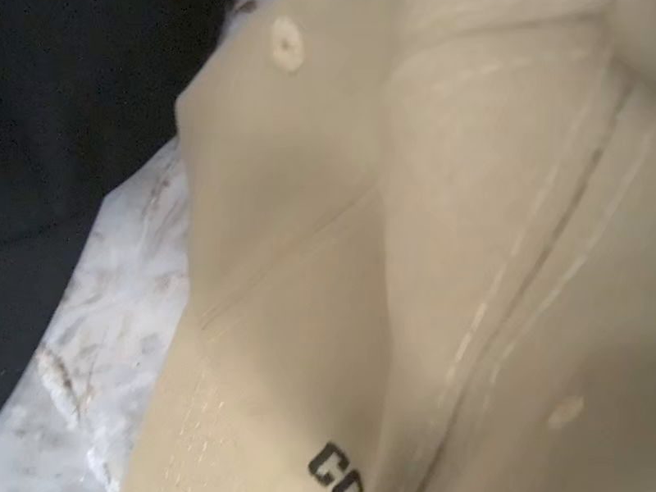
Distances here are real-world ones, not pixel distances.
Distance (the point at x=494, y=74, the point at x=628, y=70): 21 mm
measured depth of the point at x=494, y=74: 93 mm
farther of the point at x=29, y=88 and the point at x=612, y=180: the point at x=29, y=88
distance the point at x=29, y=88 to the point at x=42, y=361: 89 mm
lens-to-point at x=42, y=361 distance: 202 mm
